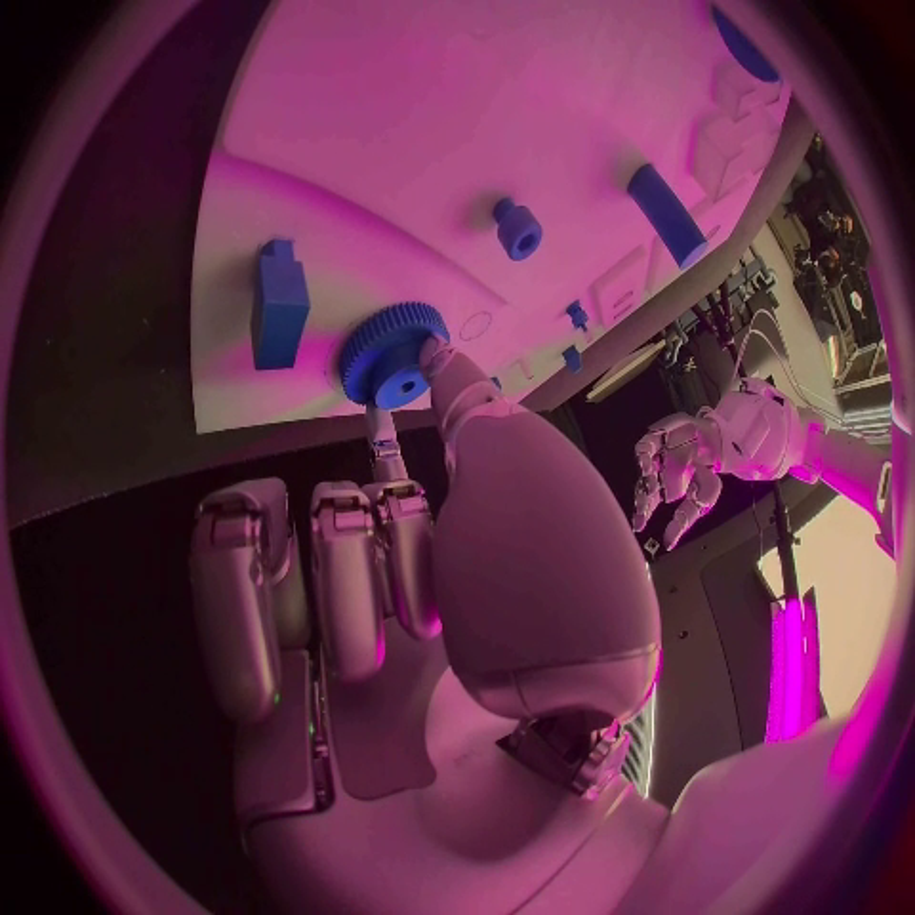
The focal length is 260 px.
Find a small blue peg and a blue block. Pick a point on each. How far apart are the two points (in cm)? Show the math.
Small blue peg: at (517, 227), depth ≈ 6.7 cm
Blue block: at (279, 307), depth ≈ 5.3 cm
Gap in the image plane ≈ 6.9 cm
Depth gap = 6.7 − 5.3 = 1.4 cm
Distance = √(gap in the image plane² + depth gap²) = √(6.9² + 1.4²) = 7.0 cm
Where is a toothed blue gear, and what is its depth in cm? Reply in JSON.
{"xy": [391, 355], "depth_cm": 11.5}
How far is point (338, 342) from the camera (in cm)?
10.8
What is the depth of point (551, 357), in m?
0.285
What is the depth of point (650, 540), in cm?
213.9
